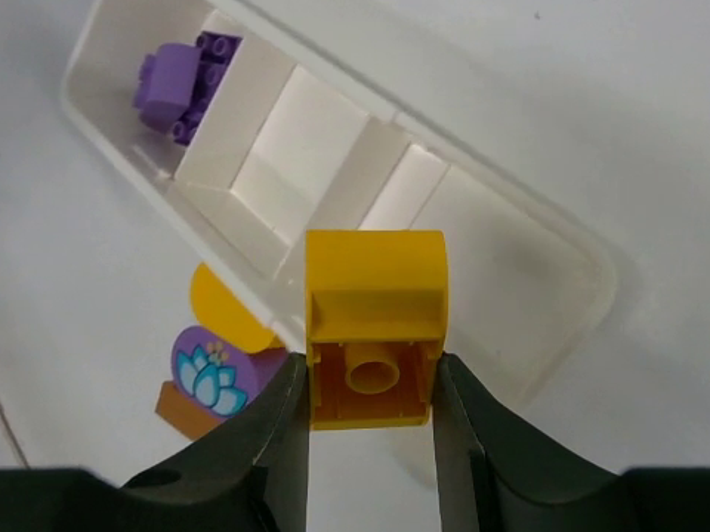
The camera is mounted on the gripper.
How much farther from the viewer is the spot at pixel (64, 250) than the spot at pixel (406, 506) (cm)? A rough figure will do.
around 16 centimetres
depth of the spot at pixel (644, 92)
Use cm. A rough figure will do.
around 22 centimetres
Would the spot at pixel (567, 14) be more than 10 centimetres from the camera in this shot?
yes
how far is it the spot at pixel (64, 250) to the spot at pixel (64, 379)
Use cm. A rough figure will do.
around 9 centimetres
